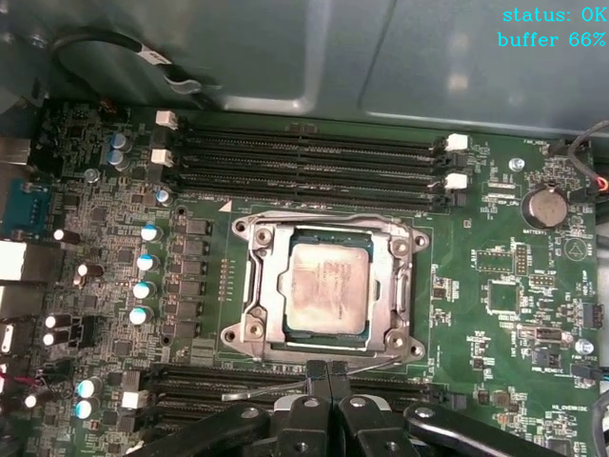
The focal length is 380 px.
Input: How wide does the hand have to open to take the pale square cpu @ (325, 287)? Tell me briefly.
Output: A gripper closing on the pale square cpu @ (325, 287) needs an opening of about 1.5 in.
